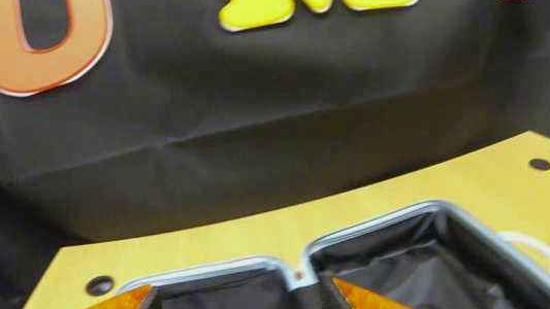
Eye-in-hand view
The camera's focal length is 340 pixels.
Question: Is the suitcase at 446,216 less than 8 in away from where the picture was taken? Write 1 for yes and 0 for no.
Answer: 0

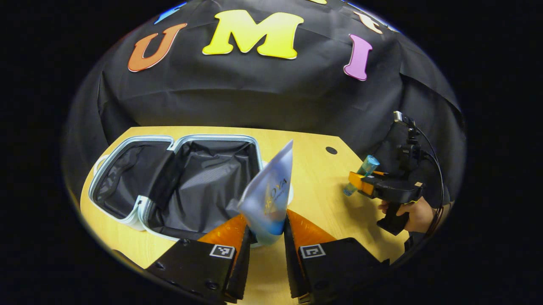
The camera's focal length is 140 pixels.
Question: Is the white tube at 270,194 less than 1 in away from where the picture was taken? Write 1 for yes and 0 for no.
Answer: 0

